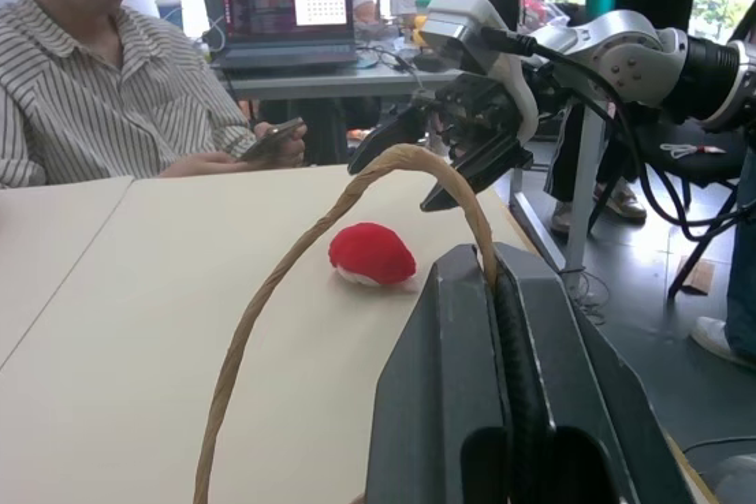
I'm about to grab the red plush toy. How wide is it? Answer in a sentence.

From the image, the width of the red plush toy is estimated at 6.4 cm.

